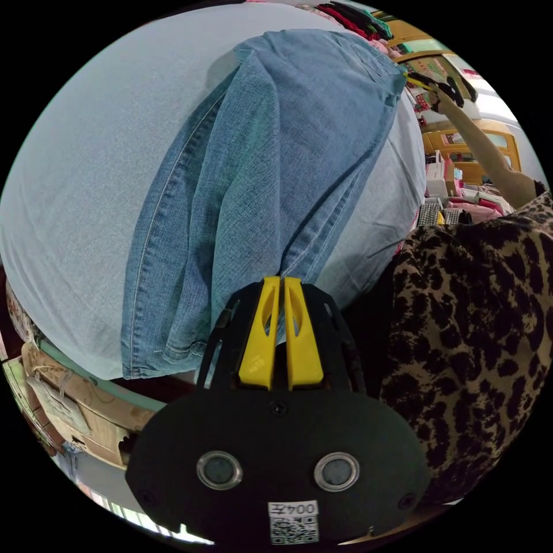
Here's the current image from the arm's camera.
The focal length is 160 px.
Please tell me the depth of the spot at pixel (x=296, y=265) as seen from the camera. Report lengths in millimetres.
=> 179 millimetres
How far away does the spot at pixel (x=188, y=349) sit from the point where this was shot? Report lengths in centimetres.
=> 14.6 centimetres
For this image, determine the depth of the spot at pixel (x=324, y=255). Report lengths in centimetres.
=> 19.6 centimetres
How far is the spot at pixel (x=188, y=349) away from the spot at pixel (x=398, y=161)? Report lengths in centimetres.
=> 47.9 centimetres
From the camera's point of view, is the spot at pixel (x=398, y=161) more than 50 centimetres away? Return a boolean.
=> false
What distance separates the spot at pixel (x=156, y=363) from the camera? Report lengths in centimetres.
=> 15.2 centimetres
